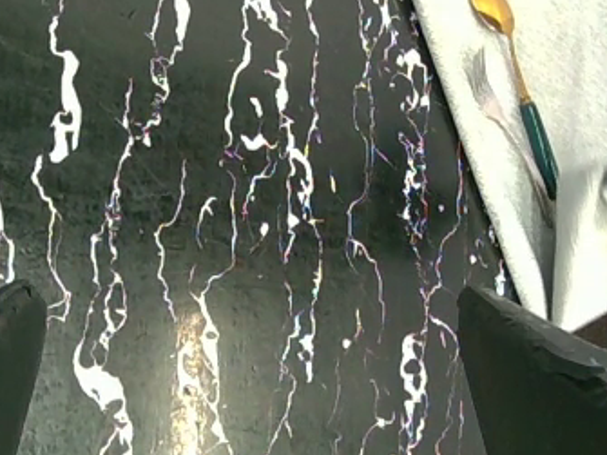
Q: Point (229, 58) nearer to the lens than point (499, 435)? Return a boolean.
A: false
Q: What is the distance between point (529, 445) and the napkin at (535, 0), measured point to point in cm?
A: roughly 53.9 cm
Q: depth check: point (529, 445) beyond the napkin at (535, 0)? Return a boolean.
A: false
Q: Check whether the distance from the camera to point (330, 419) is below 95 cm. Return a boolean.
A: true
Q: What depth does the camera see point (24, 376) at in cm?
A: roughly 13.4 cm
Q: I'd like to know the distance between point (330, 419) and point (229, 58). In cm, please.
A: roughly 21.3 cm
